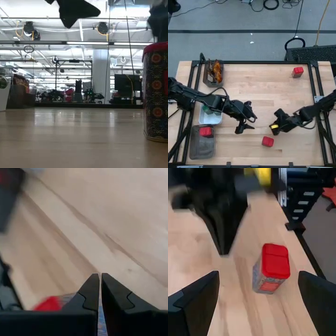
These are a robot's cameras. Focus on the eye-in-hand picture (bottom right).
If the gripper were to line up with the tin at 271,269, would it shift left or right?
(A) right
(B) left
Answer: A
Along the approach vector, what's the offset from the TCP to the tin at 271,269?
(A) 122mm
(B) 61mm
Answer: A
